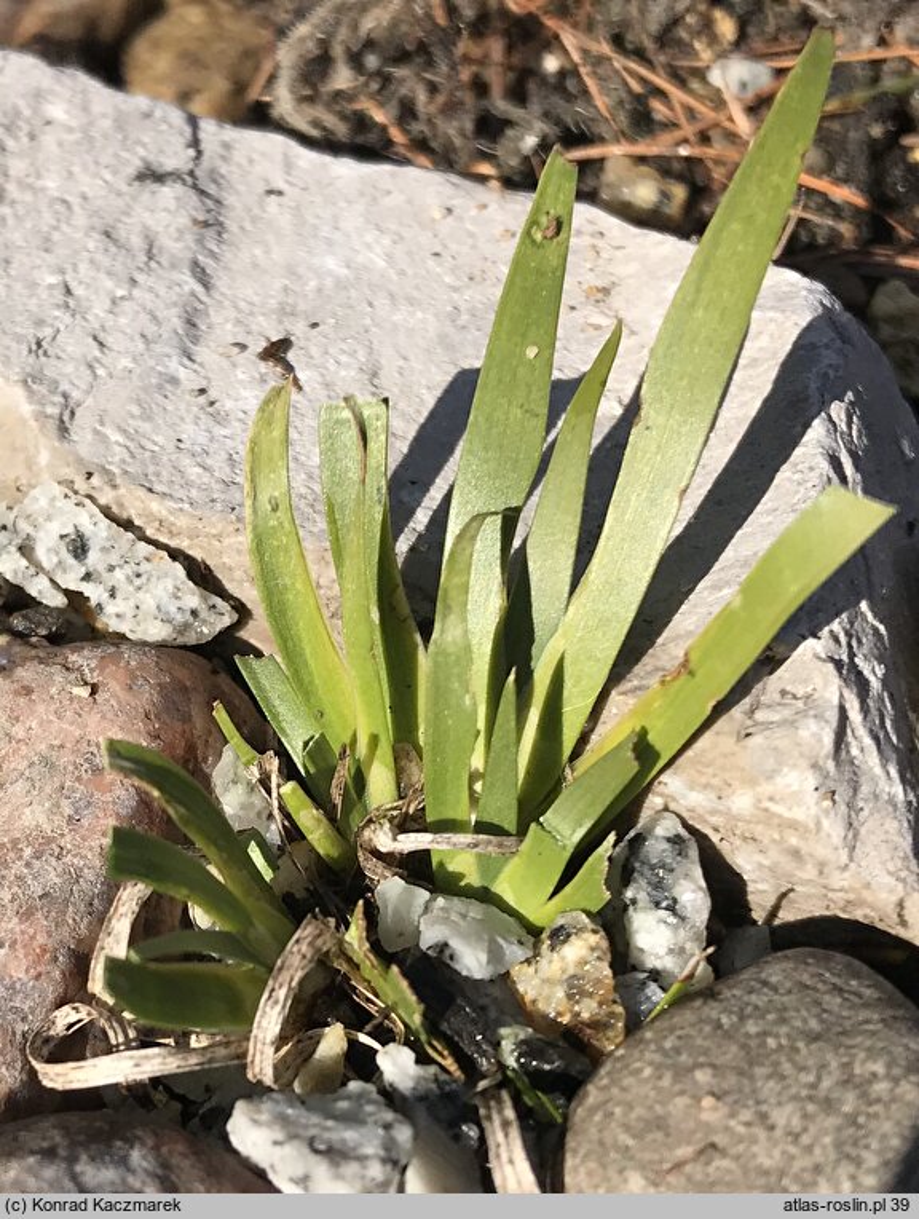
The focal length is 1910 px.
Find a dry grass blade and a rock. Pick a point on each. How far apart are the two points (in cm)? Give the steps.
Dry grass blade: at (120, 1055), depth ≈ 23.1 cm
Rock: at (324, 1141), depth ≈ 22.4 cm
Gap in the image plane ≈ 2.7 cm
Depth gap = 23.1 - 22.4 = 0.7 cm
Total distance = sqrt(gap in the image plane^2 + depth gap^2) = sqrt(2.7^2 + 0.7^2) = 2.8 cm
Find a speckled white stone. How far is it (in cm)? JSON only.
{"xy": [110, 572], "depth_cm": 27.9}
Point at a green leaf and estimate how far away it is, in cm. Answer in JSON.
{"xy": [674, 414], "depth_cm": 23.5}
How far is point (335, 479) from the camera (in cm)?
24.7
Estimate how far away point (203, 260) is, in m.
0.312
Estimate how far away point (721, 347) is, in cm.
23.1
